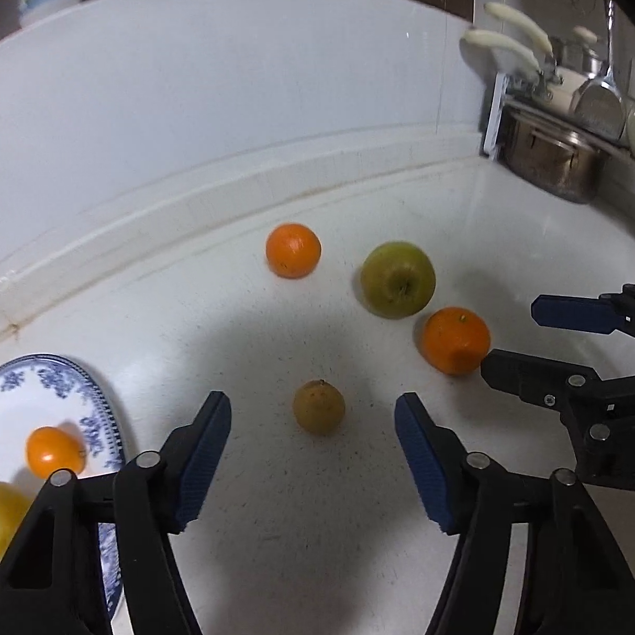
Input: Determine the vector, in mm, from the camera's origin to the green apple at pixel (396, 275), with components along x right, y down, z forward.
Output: (50, -24, 186)
